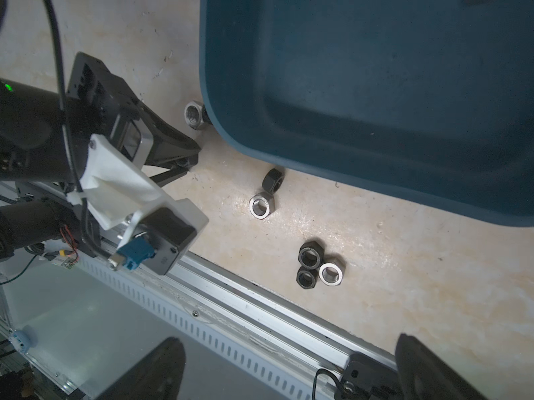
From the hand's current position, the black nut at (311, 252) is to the right.
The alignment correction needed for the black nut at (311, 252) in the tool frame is 2 cm right and 5 cm down.
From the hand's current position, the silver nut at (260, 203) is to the left.
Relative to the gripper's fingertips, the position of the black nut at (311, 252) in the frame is higher.
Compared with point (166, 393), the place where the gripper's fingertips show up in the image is higher.
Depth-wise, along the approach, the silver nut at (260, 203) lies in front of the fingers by 16 cm.
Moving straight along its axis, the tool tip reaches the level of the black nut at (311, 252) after 13 cm.
